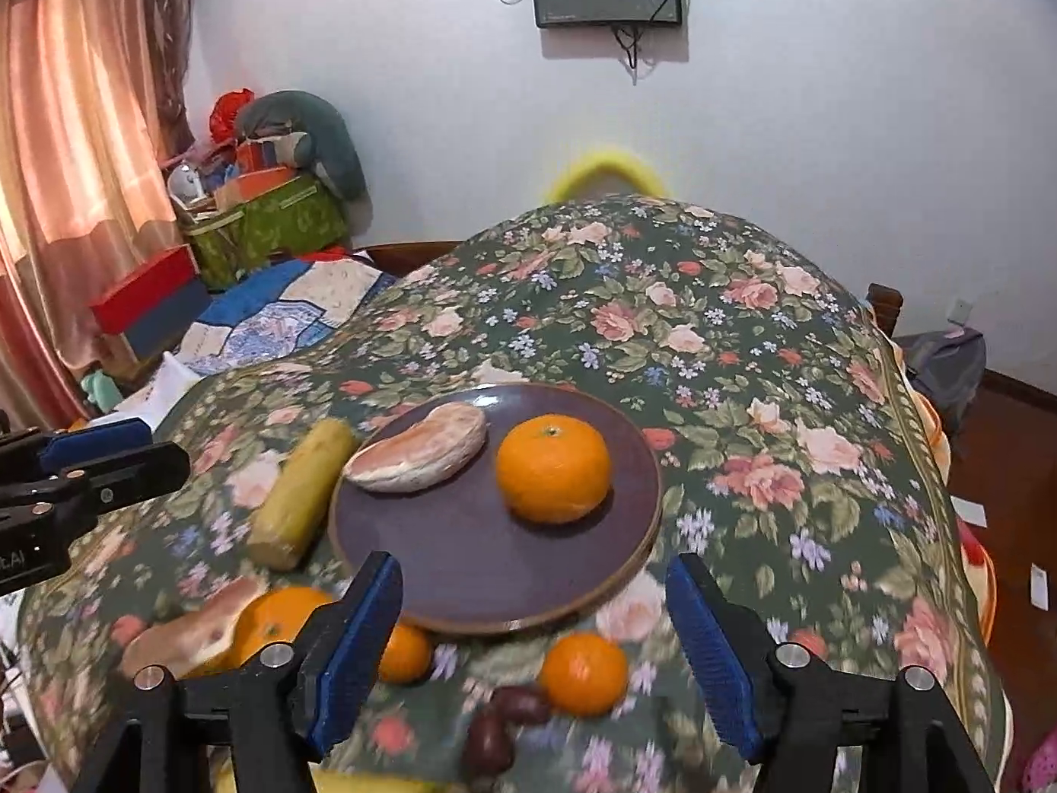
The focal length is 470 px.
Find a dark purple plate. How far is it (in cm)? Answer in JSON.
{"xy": [483, 571], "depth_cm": 24.4}
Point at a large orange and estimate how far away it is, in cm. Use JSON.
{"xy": [551, 465], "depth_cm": 24.0}
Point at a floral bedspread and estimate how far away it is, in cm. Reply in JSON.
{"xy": [762, 386], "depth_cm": 34.9}
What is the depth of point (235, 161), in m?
1.218
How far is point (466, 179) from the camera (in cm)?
138.1
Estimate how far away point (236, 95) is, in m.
1.205
